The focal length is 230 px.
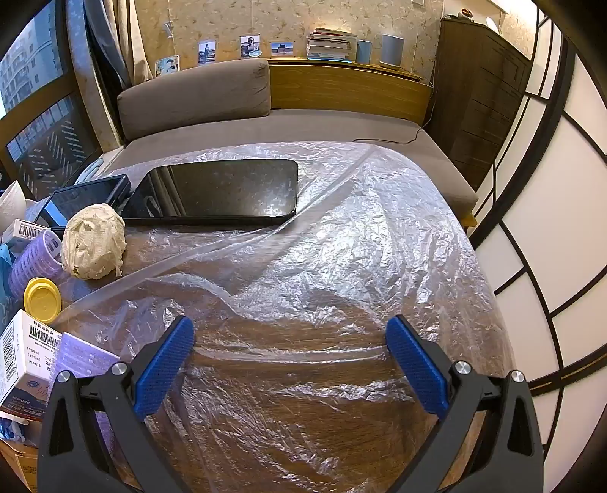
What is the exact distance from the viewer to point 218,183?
0.178 meters

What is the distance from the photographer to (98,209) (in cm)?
12.7

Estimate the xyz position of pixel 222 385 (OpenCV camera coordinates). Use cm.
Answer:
(-3.6, 6.6, 9.9)

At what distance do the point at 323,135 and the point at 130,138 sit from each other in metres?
1.237

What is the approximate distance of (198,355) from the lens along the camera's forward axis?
10.7 cm

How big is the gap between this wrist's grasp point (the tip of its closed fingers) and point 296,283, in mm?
20

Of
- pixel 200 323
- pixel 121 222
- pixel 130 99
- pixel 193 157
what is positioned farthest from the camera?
pixel 130 99

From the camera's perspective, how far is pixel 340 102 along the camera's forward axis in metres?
1.182

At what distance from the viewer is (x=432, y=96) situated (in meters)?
1.090

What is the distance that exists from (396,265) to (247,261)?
0.311 feet

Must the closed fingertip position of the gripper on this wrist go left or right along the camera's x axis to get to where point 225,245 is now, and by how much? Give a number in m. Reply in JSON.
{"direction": "left", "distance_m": 0.046}

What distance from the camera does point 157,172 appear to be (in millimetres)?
194

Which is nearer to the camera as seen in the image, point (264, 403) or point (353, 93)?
point (264, 403)

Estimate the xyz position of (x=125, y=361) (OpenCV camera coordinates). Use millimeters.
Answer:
(-100, 64, 101)

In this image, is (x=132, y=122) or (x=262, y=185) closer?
(x=262, y=185)

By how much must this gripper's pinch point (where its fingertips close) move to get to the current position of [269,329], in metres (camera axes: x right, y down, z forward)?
(-0.014, 0.003, -0.012)

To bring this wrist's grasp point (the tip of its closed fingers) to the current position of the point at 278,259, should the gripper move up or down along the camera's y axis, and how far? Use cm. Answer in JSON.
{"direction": "up", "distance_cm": 3.3}

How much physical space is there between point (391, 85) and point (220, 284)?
1555mm

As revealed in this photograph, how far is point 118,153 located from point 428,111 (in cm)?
205.2

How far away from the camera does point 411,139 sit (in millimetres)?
1046

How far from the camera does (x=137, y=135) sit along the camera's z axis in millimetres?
1101

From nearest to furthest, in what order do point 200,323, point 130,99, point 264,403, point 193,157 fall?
point 264,403
point 200,323
point 193,157
point 130,99

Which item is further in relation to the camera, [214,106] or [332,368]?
[214,106]

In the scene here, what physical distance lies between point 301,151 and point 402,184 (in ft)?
0.338

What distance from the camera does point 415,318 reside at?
0.388ft

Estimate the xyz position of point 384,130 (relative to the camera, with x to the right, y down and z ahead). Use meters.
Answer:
(0.502, -0.680, 1.079)
